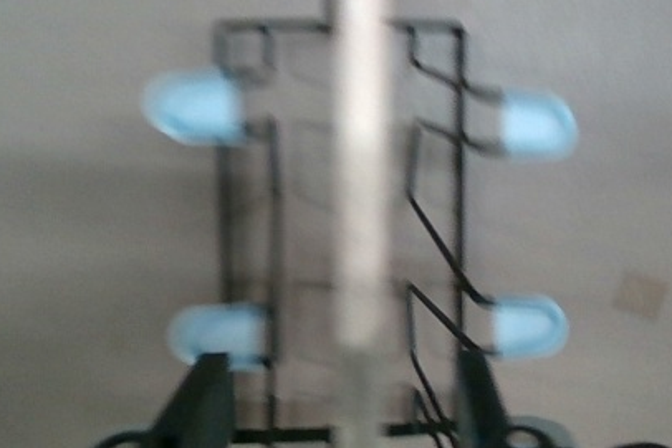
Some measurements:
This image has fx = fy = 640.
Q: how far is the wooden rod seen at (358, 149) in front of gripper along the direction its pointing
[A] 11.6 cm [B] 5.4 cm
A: [A] 11.6 cm
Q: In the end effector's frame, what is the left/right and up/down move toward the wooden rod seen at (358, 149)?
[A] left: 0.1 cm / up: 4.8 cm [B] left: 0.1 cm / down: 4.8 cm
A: [A] left: 0.1 cm / up: 4.8 cm
